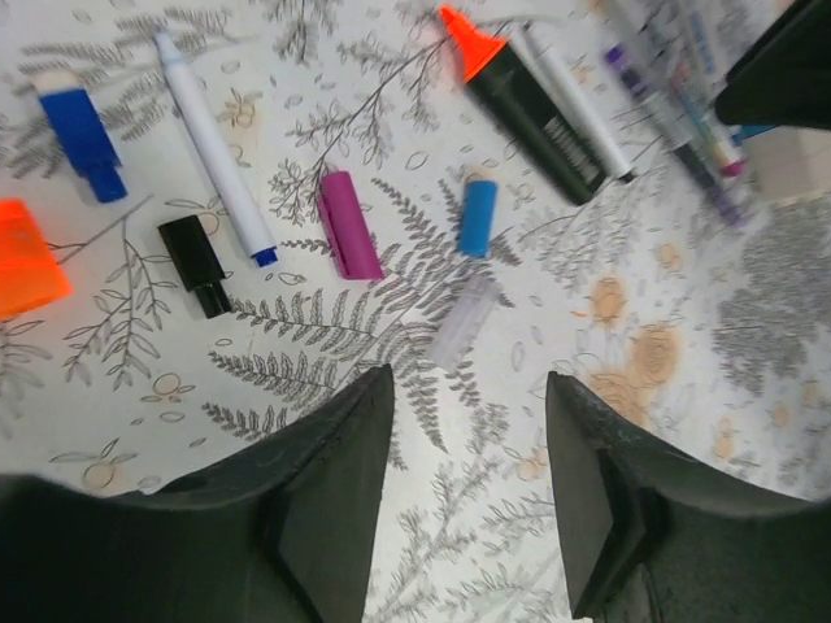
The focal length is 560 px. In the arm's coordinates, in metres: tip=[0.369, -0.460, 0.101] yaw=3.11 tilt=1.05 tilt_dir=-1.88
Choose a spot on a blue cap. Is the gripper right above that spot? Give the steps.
Blue cap: pixel (475, 232)
Where the gripper would land: (384, 384)
Offset right in the image: about 0.033 m
Offset up in the image: about 0.062 m
Image right, in the arm's axes = (cos(yaw), sin(yaw)) = (cos(3.11), sin(3.11)) = (-1.000, 0.032)
Image up, in the arm's axes = (-sin(yaw), cos(yaw)) = (-0.032, -1.000)
Move = offset right * image right + offset up * image up = 0.033 * (-1.000, 0.032) + 0.062 * (-0.032, -1.000) = (-0.035, -0.061) m
New position = tip + move = (0.369, -0.460) + (-0.035, -0.061) = (0.334, -0.521) m
Length of the move = sqrt((-0.035)^2 + (-0.061)^2) = 0.070 m
Lined up (within 0.02 m)? 0.070 >= 0.02, so no
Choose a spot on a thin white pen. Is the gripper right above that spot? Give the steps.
Thin white pen: pixel (246, 217)
Where the gripper would land: (384, 384)
Offset right in the image: about -0.054 m
Offset up in the image: about 0.057 m
Image right, in the arm's axes = (cos(yaw), sin(yaw)) = (cos(3.11), sin(3.11)) = (-1.000, 0.032)
Image up, in the arm's axes = (-sin(yaw), cos(yaw)) = (-0.032, -1.000)
Move = offset right * image right + offset up * image up = -0.054 * (-1.000, 0.032) + 0.057 * (-0.032, -1.000) = (0.052, -0.059) m
New position = tip + move = (0.369, -0.460) + (0.052, -0.059) = (0.421, -0.519) m
Length of the move = sqrt(0.052^2 + (-0.059)^2) = 0.079 m
Lined up (within 0.02 m)? 0.079 >= 0.02, so no
